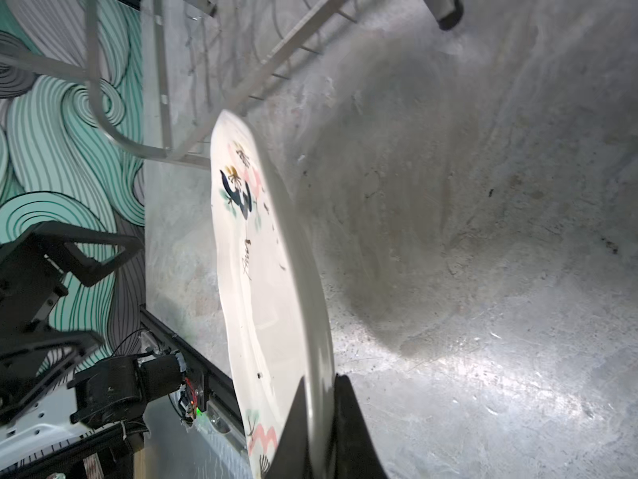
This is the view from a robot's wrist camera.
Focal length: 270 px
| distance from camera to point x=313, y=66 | 26.5 centimeters. |
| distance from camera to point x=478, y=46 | 16.7 centimeters. |
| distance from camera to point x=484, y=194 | 16.9 centimeters. |
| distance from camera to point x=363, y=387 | 23.9 centimeters. |
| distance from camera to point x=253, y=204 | 14.9 centimeters. |
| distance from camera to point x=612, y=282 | 13.2 centimeters. |
